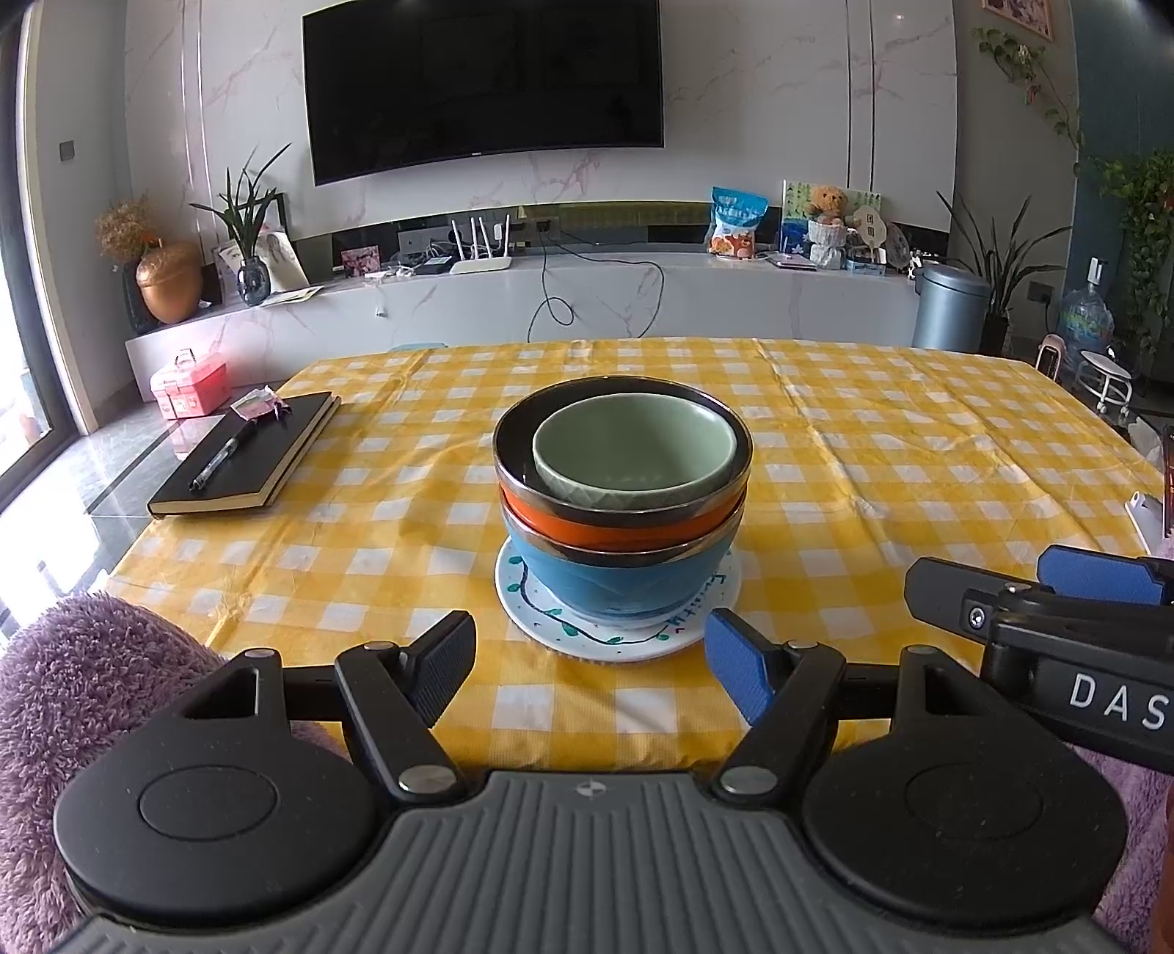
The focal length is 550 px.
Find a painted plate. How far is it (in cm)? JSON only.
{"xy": [552, 624], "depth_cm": 30.2}
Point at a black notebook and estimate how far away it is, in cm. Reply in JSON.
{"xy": [250, 478], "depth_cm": 43.2}
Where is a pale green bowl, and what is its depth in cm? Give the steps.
Position in the image: (609, 452)
Edges: (533, 451), (734, 451)
Span in the image = 734 - 533 = 201 px
Physical span: about 10.0 cm
Distance = focal length * physical span / span in the image = 550 * 10.0 / 201 = 27.4 cm
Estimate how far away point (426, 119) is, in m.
1.50
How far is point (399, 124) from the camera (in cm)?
149.6
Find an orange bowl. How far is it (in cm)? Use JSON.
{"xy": [564, 531], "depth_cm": 24.2}
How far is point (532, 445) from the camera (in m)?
0.28
